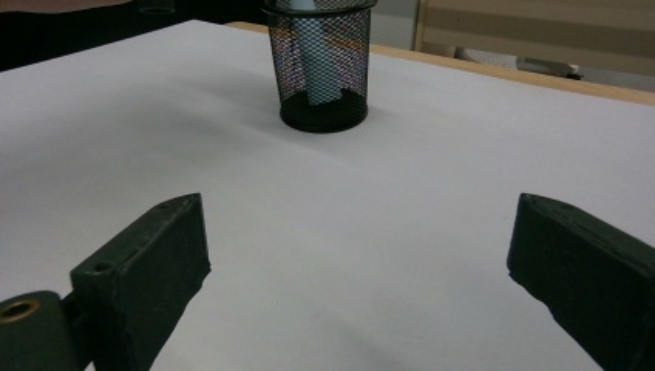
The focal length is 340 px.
[request] How far is pixel (510, 323) from me, looking through this camera?
[reply] 155 mm
[request] How far is pixel (99, 260) from me, looking through this camera?
[reply] 61 mm
[request] How far is pixel (369, 153) from me, looking through this camera?
[reply] 266 mm
[request] How far is pixel (464, 121) from me, looking through this camera?
[reply] 301 mm
[request] How far is pixel (559, 42) from me, looking through this camera?
[reply] 1172 mm
